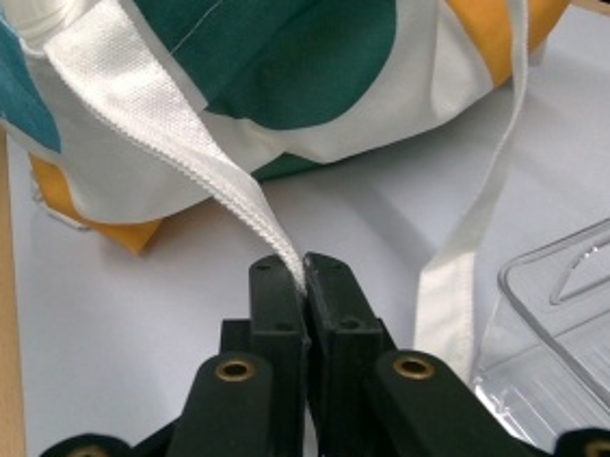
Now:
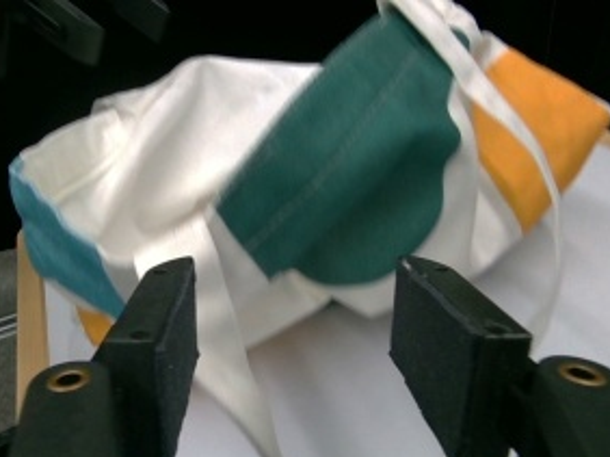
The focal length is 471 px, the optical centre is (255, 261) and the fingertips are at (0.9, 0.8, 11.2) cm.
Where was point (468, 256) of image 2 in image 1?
[428, 102]
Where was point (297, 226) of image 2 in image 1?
[226, 29]
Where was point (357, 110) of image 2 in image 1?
out of view
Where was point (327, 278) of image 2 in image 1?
[279, 123]
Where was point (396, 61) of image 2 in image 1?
out of view
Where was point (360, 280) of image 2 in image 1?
[313, 123]
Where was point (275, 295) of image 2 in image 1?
[223, 131]
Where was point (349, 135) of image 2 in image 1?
out of view
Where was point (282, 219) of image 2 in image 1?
[206, 15]
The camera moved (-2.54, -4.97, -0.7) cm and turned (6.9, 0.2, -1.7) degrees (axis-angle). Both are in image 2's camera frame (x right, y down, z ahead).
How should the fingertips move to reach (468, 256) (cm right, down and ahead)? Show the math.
In image 1: (428, 102)
Lens distortion: small
Corrected for the turn = (428, 102) rotated by (-6.9, -0.2, 1.7) degrees = (424, 168)
Parallax in y = 168 - 256 = -88 px
Pixels from centre = 168 - 261 = -93 px
Depth = (focal length × move down - pixels from centre × move ahead) / parallax = (471 × (-4.97) - (-93) × (-0.7)) / (-88) = (-2340.87 - 65.1) / (-88) = -2405.97 / (-88) = 27.3 cm
Right of the camera = (x - centre x) × depth / focal length = (468 - 255) × 27.3 / 471 = 12.3 cm
Down from the camera = (y - centre y) × depth / focal length = (256 - 261) × 27.3 / 471 = -0.3 cm
From the fingertips = (right, down, depth) - fingertips = (12.3, -0.3, 27.3) - (0.9, 0.8, 11.2) = (11.4, -1.1, 16.1) cm
Would the fingertips close on that exact spot? no
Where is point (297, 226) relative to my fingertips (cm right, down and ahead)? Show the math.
In image 1: (226, 29)
Lens distortion: small
Corrected for the turn = (226, 29) rotated by (-6.9, -0.2, 1.7) degrees = (232, 95)
Parallax in y = 95 - 226 = -131 px
Pixels from centre = 95 - 261 = -166 px
Depth = (focal length × move down - pixels from centre × move ahead) / parallax = (471 × (-4.97) - (-166) × (-0.7)) / (-131) = (-2340.87 - 116.2) / (-131) = -2457.07 / (-131) = 18.8 cm
Right of the camera = (x - centre x) × depth / focal length = (297 - 255) × 18.8 / 471 = 1.7 cm
Down from the camera = (y - centre y) × depth / focal length = (226 - 261) × 18.8 / 471 = -1.4 cm
From the fingertips = (right, down, depth) - fingertips = (1.7, -1.4, 18.8) - (0.9, 0.8, 11.2) = (0.8, -2.2, 7.6) cm
Would the fingertips close on that exact spot? no
